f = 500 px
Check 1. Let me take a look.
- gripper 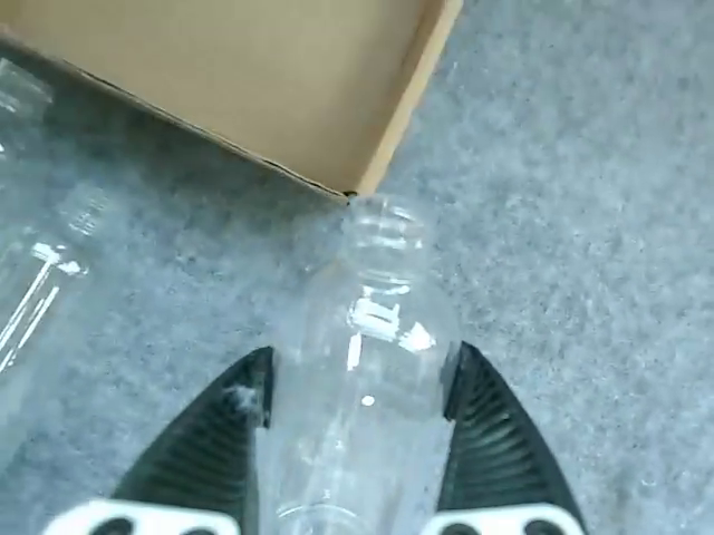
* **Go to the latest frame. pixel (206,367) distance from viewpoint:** 206 mm.
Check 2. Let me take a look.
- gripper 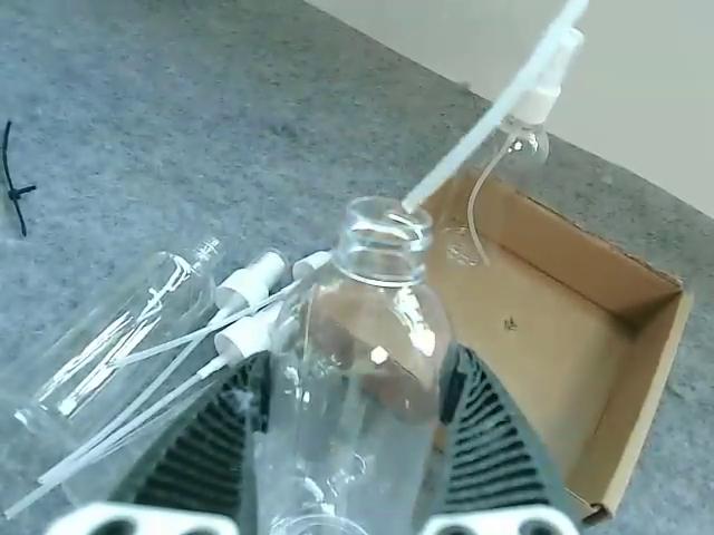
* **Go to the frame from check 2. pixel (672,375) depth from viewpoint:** 288 mm.
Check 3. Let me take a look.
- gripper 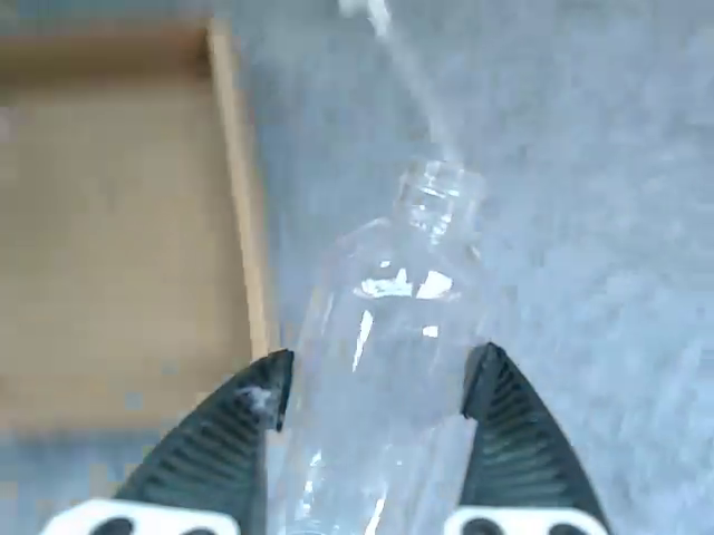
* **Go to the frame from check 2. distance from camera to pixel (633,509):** 229 mm.
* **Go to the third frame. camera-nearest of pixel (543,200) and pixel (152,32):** Pixel (152,32).
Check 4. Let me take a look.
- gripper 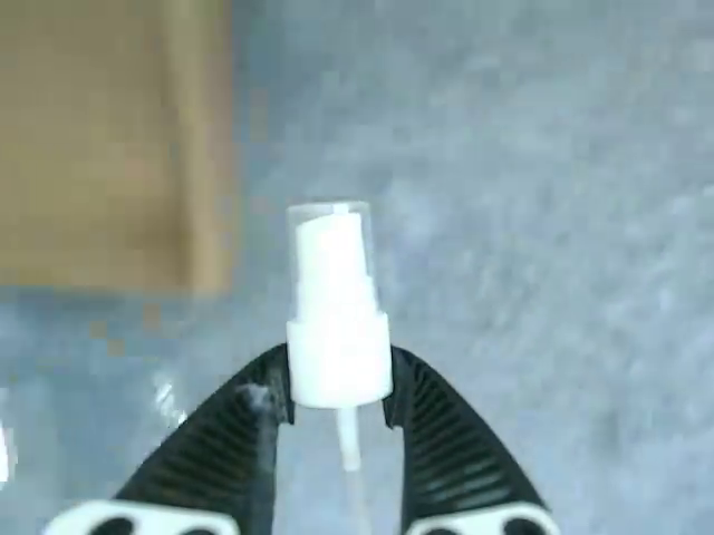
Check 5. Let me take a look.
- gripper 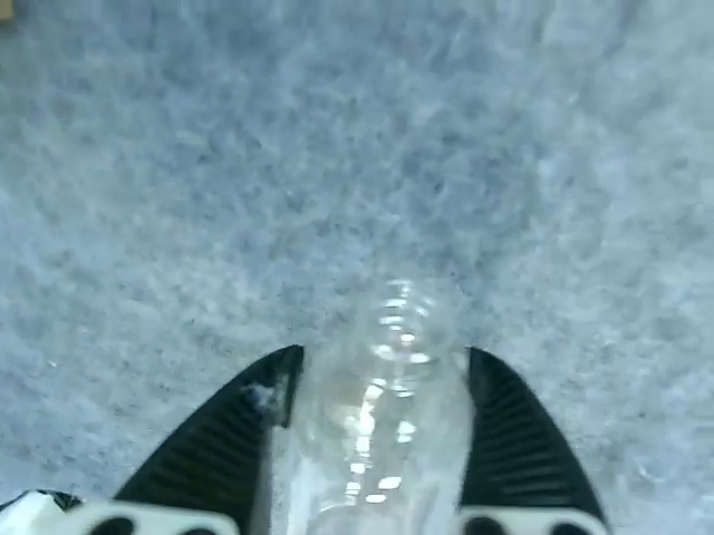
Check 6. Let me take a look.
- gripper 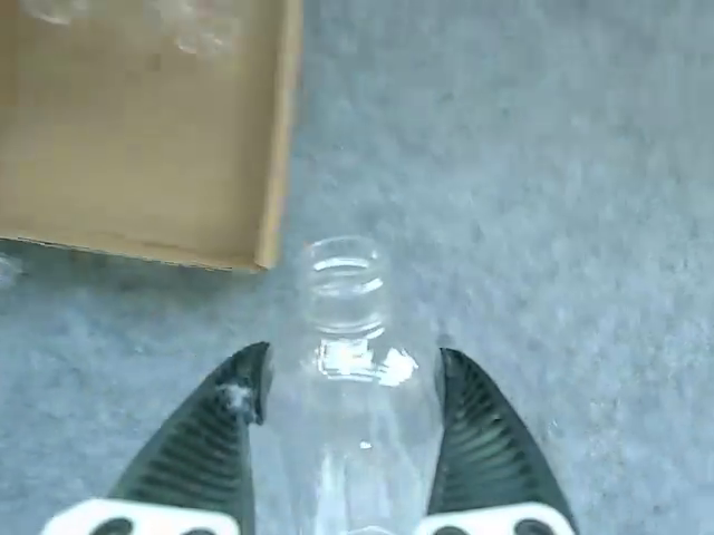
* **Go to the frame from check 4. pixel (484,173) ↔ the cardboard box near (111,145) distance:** 127 mm.
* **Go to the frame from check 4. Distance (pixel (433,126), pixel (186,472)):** 126 mm.
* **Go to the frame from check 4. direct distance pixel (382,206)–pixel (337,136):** 29 mm.
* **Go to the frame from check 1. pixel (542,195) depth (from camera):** 223 mm.
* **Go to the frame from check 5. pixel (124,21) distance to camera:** 96 mm.
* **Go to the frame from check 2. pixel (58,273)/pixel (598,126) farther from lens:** Pixel (598,126).
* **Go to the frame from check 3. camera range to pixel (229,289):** 227 mm.
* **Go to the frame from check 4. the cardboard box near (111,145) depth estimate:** 171 mm.
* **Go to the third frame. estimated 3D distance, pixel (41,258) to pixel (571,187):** 238 mm.
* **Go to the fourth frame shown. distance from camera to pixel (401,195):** 176 mm.
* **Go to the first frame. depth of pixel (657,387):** 235 mm.
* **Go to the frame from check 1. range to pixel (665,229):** 232 mm.
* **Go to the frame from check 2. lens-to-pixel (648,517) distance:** 227 mm.
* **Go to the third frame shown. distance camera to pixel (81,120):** 218 mm.
